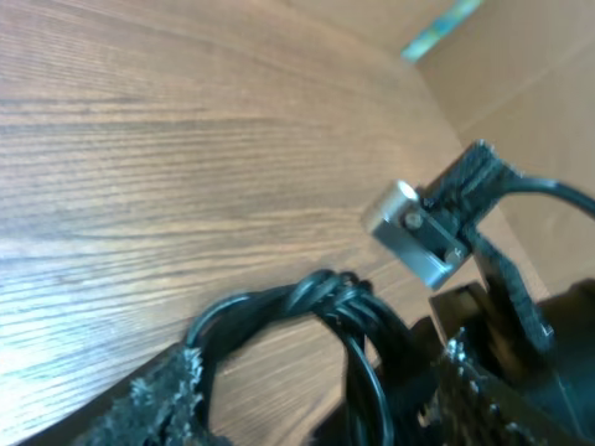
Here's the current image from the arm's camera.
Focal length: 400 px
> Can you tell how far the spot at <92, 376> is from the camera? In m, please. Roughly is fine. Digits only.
0.23
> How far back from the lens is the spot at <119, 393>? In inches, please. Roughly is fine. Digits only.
3
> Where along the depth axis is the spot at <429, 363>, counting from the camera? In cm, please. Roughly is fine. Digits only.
15
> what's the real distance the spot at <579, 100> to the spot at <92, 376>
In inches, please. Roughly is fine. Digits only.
36
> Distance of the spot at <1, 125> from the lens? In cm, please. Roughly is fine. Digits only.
27
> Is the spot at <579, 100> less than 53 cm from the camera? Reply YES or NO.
NO
